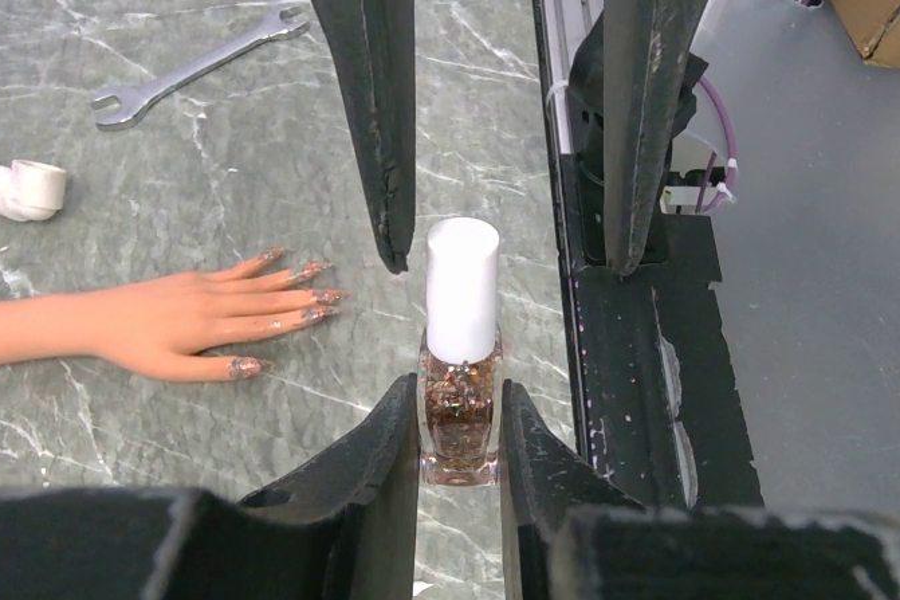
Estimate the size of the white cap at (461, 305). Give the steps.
True size ≈ 3.2 cm
Endpoints: (460, 363), (464, 218)
Size in pixels = sqrt((464 - 460)^2 + (363 - 218)^2) = 145 px
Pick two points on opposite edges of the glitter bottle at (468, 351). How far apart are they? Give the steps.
True size ≈ 1.8 cm
Endpoints: (422, 350), (501, 353)
Size in pixels = sqrt((501 - 422)^2 + (353 - 350)^2) = 79 px
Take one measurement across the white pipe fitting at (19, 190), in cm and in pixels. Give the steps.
True size ≈ 4.7 cm
Endpoints: (19, 160), (19, 220)
Size in pixels = 220 - 160 = 60 px
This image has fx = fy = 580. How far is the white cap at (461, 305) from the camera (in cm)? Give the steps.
Depth = focal length * true size / size in pixels = 580 * 3.2 / 145 = 12.8 cm
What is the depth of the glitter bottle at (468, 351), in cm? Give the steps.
Depth = focal length * true size / size in pixels = 580 * 1.8 / 79 = 13.2 cm
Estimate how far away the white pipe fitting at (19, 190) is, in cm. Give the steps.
Depth = focal length * true size / size in pixels = 580 * 4.7 / 60 = 45.4 cm
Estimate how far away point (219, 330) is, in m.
0.411
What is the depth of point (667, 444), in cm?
41.5
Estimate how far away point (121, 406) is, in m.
0.410
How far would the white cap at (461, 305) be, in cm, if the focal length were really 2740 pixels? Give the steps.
Depth = focal length * true size / size in pixels = 2740 * 3.2 / 145 = 60.5 cm
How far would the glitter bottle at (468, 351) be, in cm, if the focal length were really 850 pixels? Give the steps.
Depth = focal length * true size / size in pixels = 850 * 1.8 / 79 = 19.4 cm
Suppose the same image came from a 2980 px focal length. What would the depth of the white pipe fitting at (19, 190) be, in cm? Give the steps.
Depth = focal length * true size / size in pixels = 2980 * 4.7 / 60 = 233.4 cm
